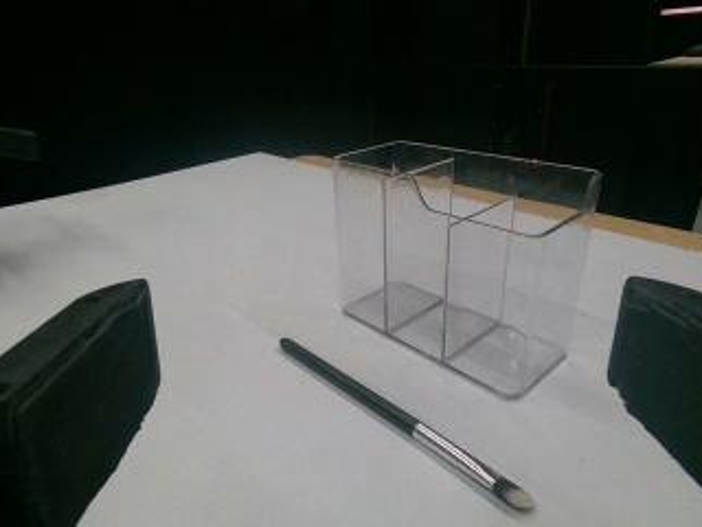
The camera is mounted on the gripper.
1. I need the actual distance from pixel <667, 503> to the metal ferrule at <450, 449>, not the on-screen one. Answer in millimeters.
80 millimetres
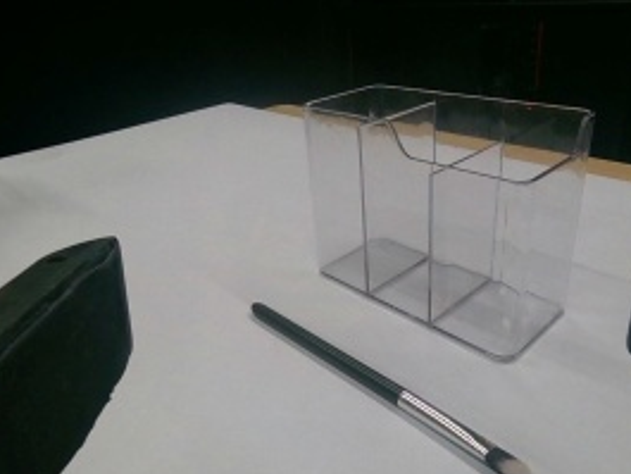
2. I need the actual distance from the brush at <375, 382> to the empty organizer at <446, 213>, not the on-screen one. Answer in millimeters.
78 millimetres
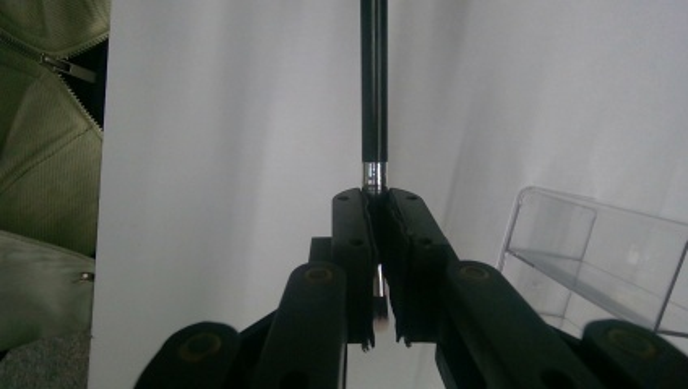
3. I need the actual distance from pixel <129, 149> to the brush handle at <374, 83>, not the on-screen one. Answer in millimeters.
171 millimetres
